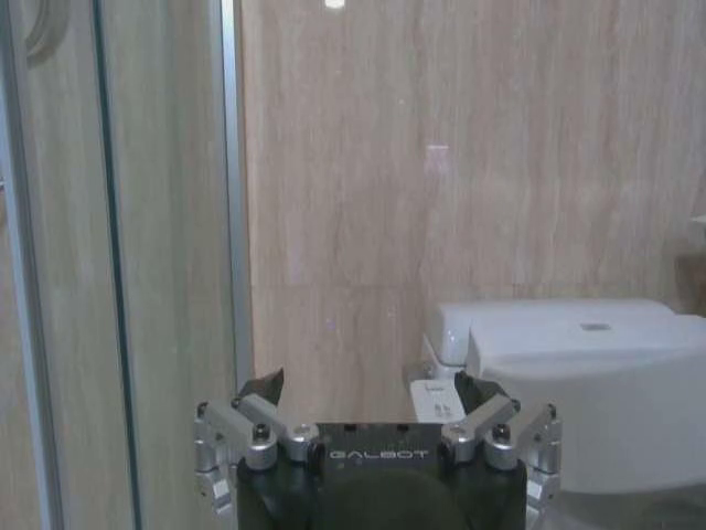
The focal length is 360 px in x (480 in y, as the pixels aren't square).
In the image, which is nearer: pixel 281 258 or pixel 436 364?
pixel 436 364

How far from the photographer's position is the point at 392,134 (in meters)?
0.737

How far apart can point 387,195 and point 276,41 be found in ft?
1.078

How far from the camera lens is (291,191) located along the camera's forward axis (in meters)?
0.748

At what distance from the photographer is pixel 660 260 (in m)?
0.789

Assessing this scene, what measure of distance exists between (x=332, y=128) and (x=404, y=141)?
0.149m

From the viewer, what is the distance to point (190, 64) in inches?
26.27

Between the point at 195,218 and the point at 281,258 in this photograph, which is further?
the point at 281,258

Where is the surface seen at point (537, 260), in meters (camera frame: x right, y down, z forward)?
(0.393, -0.017, 0.777)

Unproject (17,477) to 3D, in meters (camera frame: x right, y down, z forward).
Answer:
(-0.721, 0.329, 0.760)

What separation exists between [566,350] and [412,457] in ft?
1.546

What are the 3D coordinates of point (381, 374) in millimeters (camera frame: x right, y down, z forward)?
(52, 172, 784)

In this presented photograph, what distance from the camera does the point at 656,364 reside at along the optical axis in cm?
48.5

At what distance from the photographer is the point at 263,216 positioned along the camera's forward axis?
2.467ft

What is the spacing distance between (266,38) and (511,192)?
1.850 ft

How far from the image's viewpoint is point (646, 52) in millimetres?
740

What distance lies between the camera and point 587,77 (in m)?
0.736

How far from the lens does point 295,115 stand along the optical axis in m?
0.737

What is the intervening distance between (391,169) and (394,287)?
7.35 inches

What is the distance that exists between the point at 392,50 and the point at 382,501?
2.414 ft

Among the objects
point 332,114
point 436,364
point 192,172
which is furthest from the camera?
point 332,114

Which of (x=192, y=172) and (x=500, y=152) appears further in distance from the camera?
(x=500, y=152)

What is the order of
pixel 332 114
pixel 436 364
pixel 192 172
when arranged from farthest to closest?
pixel 332 114
pixel 192 172
pixel 436 364
